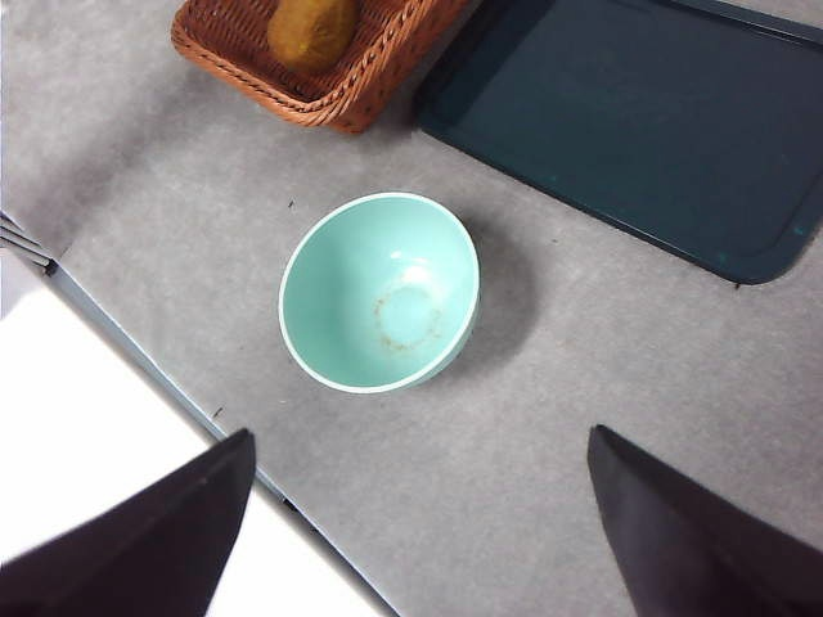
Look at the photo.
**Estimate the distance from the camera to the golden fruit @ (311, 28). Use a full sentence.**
The golden fruit @ (311, 28) appears at a camera distance of 42.5 cm.

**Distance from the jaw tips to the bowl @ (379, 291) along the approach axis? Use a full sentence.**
Ignoring sideways offset, the bowl @ (379, 291) is ahead of the fingertips along the approach axis by 25.3 cm.

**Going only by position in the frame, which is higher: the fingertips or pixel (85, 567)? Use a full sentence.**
The fingertips are higher in the frame.

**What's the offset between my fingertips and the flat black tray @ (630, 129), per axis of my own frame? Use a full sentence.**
The TCP reaches the flat black tray @ (630, 129) after a tool-frame translation of 13.0 cm right, 4.4 cm up and 27.5 cm forward.

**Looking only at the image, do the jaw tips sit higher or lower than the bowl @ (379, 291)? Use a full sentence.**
The jaw tips are lower in the image.

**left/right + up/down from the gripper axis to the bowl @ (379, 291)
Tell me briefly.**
The gripper should go 2.8 cm left and 5.5 cm down.

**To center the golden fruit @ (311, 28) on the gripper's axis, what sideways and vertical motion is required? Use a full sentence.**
To line the gripper up with the golden fruit @ (311, 28), it should move 8.0 cm left and 10.8 cm up.

